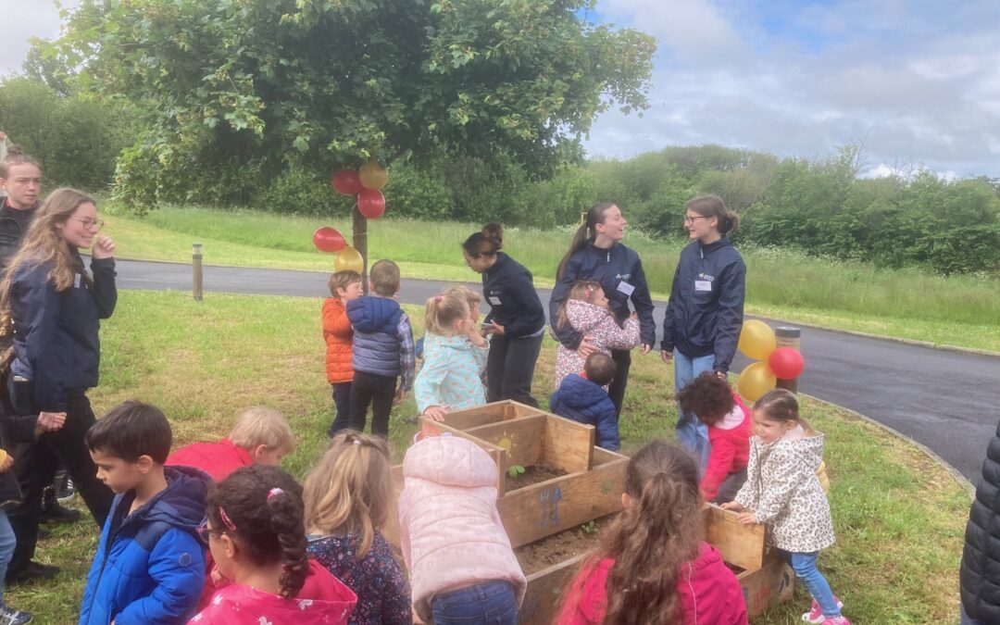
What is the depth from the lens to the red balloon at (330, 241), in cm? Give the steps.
Edges: (312, 241), (346, 241)
Actual size parallel to the image plane ≈ 32.2 cm
Apparent size = 346 - 312 = 34 px
Focal length ≈ 710 px
Distance from the camera = focal length × actual size / apparent size = 710 × 32.2 / 34 = 672.4 cm
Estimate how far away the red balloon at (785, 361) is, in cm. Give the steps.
Edges: (767, 363), (804, 363)
Actual size parallel to the image plane ≈ 29.3 cm
Apparent size = 804 - 767 = 37 px
Distance from the camera = focal length × actual size / apparent size = 710 × 29.3 / 37 = 562.2 cm
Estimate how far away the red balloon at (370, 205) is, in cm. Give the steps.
Edges: (370, 189), (370, 219)
Actual size parallel to the image plane ≈ 26.0 cm
Apparent size = 219 - 189 = 30 px
Distance from the camera = focal length × actual size / apparent size = 710 × 26.0 / 30 = 615.3 cm
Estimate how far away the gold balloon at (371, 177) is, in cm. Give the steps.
Edges: (358, 175), (388, 175)
Actual size parallel to the image plane ≈ 24.4 cm
Apparent size = 388 - 358 = 30 px
Distance from the camera = focal length × actual size / apparent size = 710 × 24.4 / 30 = 577.5 cm
